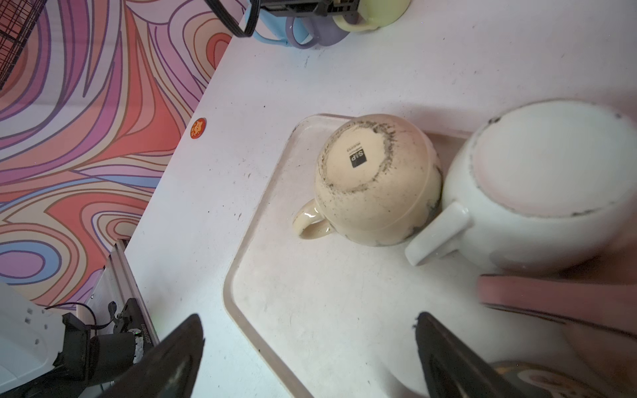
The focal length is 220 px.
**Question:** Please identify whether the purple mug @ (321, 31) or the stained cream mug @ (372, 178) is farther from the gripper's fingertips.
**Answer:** The purple mug.

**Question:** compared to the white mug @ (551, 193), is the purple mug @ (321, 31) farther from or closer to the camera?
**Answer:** Farther.

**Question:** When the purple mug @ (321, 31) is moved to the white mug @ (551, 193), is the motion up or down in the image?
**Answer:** Down.

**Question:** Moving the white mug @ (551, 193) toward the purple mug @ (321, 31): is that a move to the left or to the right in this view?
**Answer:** Left.

